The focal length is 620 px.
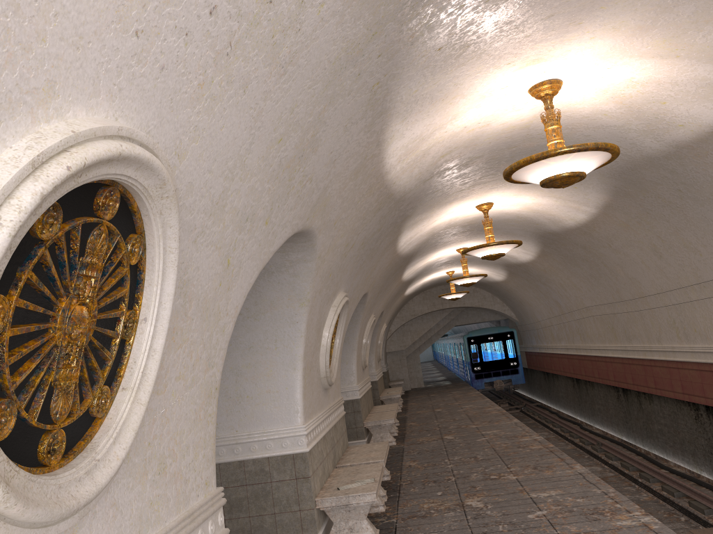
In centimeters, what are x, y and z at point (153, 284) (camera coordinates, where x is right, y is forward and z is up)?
(-76, 232, -7)

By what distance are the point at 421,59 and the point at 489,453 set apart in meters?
7.34

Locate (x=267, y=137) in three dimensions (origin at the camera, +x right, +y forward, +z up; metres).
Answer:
(-0.44, 3.07, 0.65)

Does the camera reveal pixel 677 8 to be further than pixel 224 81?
Yes

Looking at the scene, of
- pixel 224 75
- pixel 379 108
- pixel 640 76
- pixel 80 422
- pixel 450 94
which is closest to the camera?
pixel 80 422

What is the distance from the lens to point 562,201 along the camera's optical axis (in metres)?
9.92

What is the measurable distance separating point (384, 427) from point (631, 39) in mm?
8836

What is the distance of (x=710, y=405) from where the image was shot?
9561 millimetres

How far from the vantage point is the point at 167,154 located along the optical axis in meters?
2.23

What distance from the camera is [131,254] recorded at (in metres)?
2.16

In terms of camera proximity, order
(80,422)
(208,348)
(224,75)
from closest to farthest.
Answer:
1. (80,422)
2. (224,75)
3. (208,348)

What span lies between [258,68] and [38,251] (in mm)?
1285

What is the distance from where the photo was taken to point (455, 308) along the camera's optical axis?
1027 inches

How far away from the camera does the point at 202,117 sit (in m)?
2.36

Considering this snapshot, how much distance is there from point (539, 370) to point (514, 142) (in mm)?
17335

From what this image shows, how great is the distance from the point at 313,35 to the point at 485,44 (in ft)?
6.66

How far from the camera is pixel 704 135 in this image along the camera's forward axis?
6.18 m

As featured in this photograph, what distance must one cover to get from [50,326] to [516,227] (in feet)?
37.5

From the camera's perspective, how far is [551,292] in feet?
55.2

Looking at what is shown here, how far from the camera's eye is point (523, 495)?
704cm

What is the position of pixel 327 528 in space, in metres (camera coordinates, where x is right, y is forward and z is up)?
(-0.31, 6.52, -2.76)

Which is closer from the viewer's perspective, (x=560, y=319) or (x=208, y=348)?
(x=208, y=348)

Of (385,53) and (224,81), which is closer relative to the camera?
(224,81)
